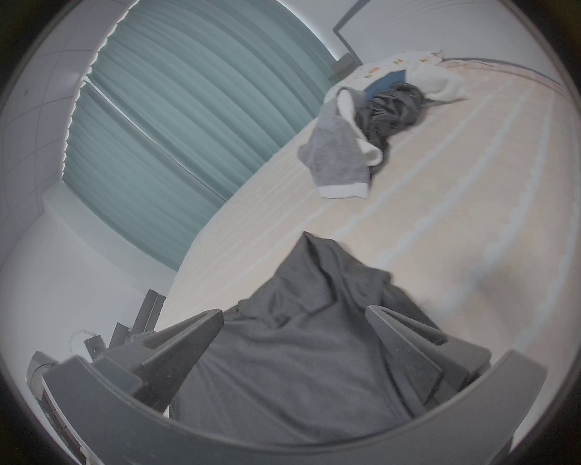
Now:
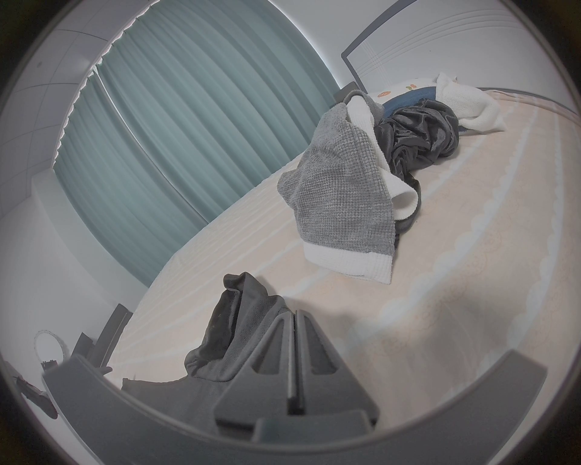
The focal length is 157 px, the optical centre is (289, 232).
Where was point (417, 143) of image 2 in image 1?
[387, 118]
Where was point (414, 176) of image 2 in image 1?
[387, 140]
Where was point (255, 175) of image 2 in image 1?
[265, 151]
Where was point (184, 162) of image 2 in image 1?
[195, 148]
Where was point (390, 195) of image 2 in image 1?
[363, 152]
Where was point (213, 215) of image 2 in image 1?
[229, 192]
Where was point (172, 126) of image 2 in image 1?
[178, 117]
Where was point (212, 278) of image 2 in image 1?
[252, 230]
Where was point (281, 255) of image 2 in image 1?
[304, 199]
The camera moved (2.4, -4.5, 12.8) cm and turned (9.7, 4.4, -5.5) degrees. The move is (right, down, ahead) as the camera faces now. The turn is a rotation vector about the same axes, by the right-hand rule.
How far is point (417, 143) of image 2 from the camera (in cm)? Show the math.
Match in image 1: (387, 118)
Lens distortion: too large to triangulate
Depth by eye ~ 15.5 cm
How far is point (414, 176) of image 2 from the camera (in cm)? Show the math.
Match in image 1: (387, 140)
Lens distortion: too large to triangulate
Depth by eye ~ 18.2 cm
